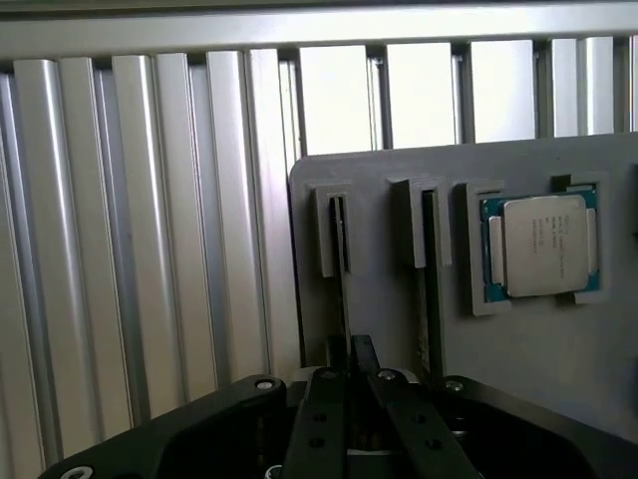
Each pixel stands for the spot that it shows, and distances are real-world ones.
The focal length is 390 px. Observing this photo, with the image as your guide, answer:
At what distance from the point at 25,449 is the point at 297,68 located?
21.0cm

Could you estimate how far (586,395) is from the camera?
18.6 centimetres

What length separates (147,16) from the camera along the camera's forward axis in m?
0.168

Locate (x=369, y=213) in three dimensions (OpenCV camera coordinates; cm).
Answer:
(2.2, -1.4, 17.2)

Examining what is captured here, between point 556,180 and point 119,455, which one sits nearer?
point 119,455

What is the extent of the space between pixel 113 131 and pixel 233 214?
0.064 metres

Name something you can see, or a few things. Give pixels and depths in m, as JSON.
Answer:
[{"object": "processor chip", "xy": [543, 244], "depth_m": 0.165}, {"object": "ram", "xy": [339, 259], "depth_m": 0.149}, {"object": "grey parts holder", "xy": [519, 380], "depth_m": 0.183}]

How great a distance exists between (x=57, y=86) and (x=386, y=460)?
7.52 inches

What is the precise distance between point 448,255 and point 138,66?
6.04 inches

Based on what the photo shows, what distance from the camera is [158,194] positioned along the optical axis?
0.173 metres

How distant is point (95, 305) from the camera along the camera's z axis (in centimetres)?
17.4

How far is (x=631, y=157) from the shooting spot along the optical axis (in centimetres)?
18.2

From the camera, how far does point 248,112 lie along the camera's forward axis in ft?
0.574

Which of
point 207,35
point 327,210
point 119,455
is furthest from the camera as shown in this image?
point 207,35

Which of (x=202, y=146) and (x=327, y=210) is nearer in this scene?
(x=327, y=210)

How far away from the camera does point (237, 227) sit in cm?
17.6

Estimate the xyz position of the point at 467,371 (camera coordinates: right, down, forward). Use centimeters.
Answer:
(6.9, 5.9, 18.0)

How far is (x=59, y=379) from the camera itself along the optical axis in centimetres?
17.3
